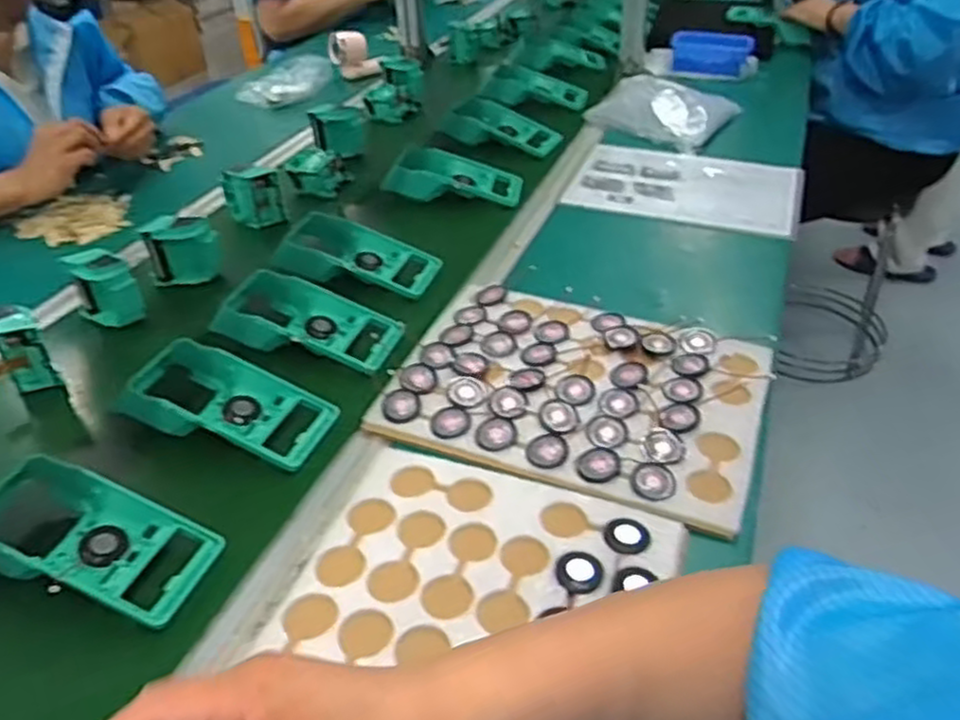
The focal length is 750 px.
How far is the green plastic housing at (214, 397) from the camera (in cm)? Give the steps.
Edges: (142, 367), (316, 448)
Physical size: about 17.3 cm
Apparent size = sqrt((316 - 142)^2 + (448 - 367)^2) = 192 px
Distance from the camera = focal length * physical size / apparent size = 750 * 17.3 / 192 = 67.6 cm
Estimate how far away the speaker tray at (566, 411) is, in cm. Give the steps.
Edges: (397, 369), (753, 473)
Physical size: about 34.0 cm
Apparent size = sqrt((753 - 397)^2 + (473 - 369)^2) = 371 px
Distance from the camera = focal length * physical size / apparent size = 750 * 34.0 / 371 = 68.7 cm
